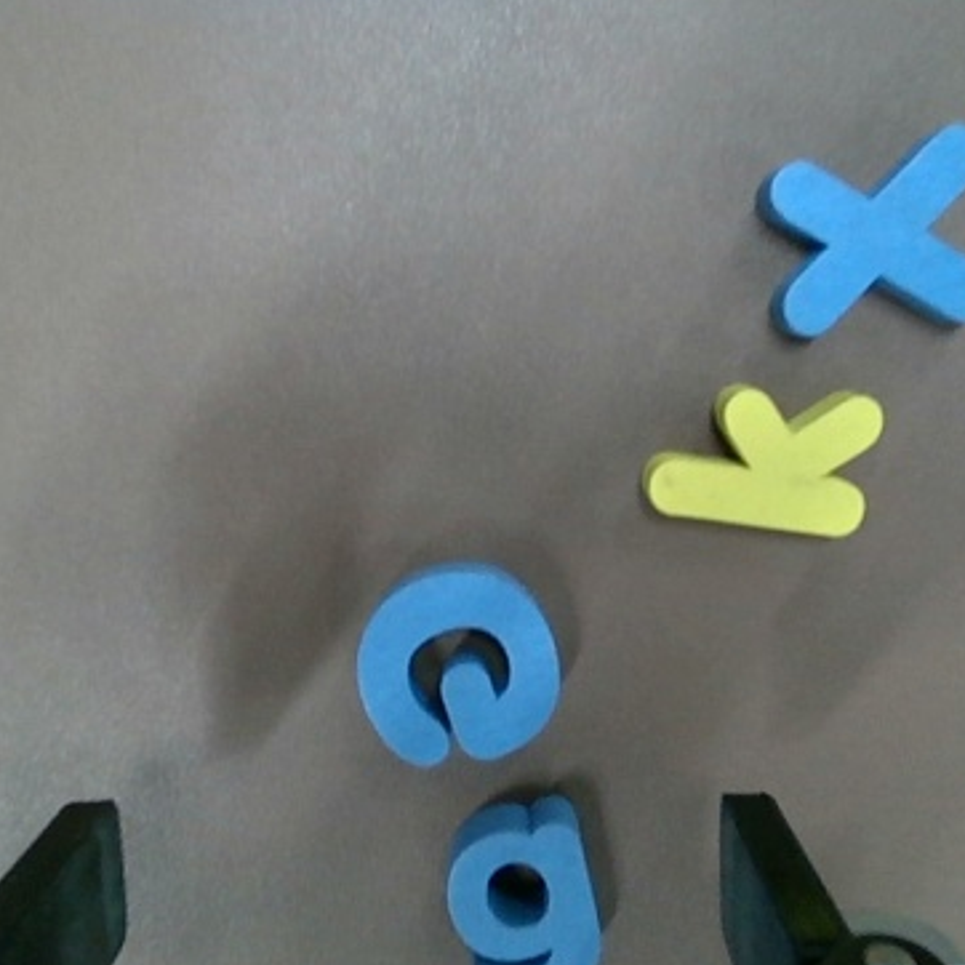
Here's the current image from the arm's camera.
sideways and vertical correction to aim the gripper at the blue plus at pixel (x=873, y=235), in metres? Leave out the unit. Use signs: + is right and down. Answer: +0.067, -0.090
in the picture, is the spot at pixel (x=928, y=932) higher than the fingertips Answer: no
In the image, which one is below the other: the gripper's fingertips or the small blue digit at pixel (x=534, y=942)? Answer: the small blue digit at pixel (x=534, y=942)
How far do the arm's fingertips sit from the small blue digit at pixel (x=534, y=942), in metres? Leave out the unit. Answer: 0.030
